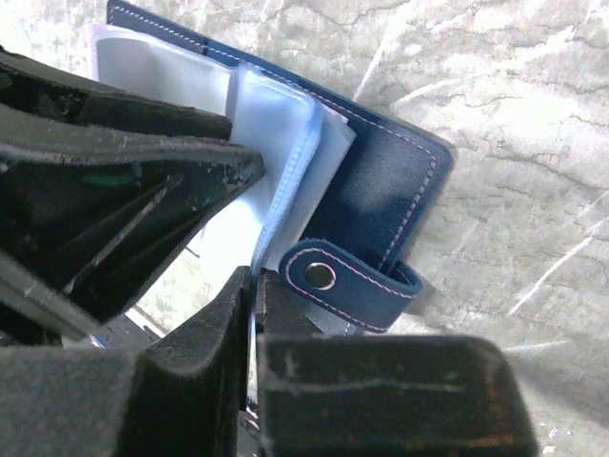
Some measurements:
Less than 200 mm from the camera: is that where the spot at <108, 223> is? (Y/N)
Y

What is the true 3D distance from the spot at <180, 34> to the spot at <342, 276>? In millimetres, please. Roughly is fine.
123 mm

need distance the spot at <253, 271> to the spot at <108, 223>
In millimetres, please. Roughly is fine.
49 mm

Depth estimate for the spot at <79, 103>, please. In millimetres, please. Roughly is fine.
123 mm

is the spot at <180, 34> nearer to camera compared to the spot at <299, 387>
(Y/N)
N

Checking: how far is the spot at <266, 250> from my camera right now? In millimetres, please. Roughly is fine.
142 mm

How far is the spot at <253, 271> from me, looking through this camera? In millimetres, please. Roughly is fine.
141 mm

What is the depth value of the spot at <342, 276>? In millimetres, please. Roughly is fine.
132 mm

